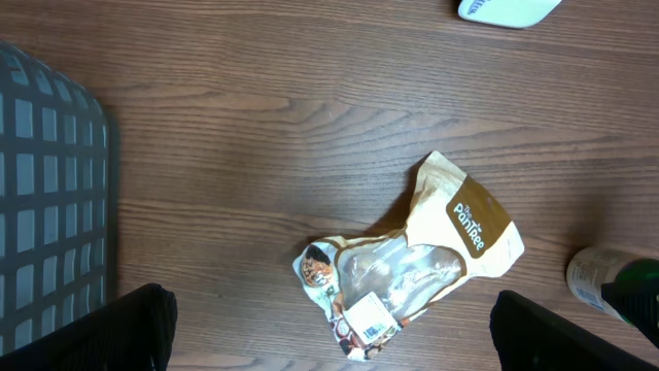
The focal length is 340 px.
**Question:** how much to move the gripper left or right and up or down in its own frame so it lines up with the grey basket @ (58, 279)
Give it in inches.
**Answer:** 7.8in left, then 3.7in down

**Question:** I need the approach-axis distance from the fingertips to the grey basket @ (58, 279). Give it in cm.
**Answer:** ~11.6cm

